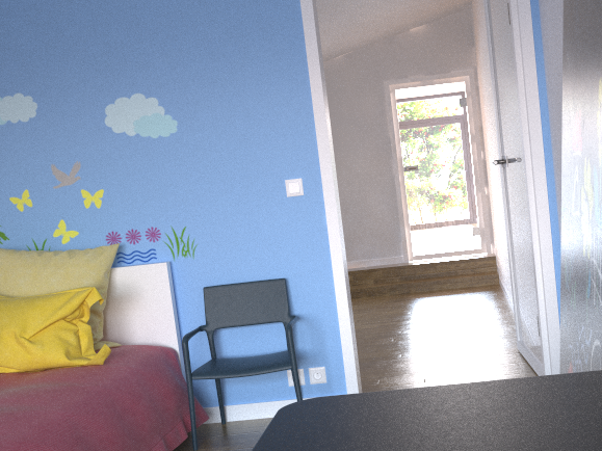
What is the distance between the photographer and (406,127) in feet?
35.3

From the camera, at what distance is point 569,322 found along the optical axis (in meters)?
2.73

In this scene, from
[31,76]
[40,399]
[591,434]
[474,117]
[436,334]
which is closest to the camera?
[591,434]

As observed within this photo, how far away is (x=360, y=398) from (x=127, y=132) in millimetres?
3157

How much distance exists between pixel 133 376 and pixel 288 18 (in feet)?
5.76

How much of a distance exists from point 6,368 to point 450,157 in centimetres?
757

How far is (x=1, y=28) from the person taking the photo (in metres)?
4.51

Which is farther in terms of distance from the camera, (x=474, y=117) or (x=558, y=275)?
(x=474, y=117)

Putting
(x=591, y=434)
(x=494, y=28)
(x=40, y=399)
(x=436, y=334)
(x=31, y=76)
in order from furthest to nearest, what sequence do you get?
(x=436, y=334)
(x=494, y=28)
(x=31, y=76)
(x=40, y=399)
(x=591, y=434)

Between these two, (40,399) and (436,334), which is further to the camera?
(436,334)

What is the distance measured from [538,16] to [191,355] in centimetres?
227

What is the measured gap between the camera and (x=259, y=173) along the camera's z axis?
4372 millimetres

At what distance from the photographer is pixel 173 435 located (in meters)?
3.87

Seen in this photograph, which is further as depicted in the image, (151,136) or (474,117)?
(474,117)

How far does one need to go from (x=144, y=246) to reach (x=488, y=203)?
22.3ft

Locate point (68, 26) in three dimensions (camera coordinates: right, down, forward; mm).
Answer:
(-1074, -921, 4461)

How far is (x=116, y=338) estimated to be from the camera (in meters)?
4.45

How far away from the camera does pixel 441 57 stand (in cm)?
1059

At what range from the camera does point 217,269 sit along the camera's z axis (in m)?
4.43

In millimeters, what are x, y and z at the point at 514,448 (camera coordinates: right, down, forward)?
(273, 287, 1152)

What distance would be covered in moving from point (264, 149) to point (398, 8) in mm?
5133

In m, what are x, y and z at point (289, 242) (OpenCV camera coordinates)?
(-0.05, 0.08, 4.37)

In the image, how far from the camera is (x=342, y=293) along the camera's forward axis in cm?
434
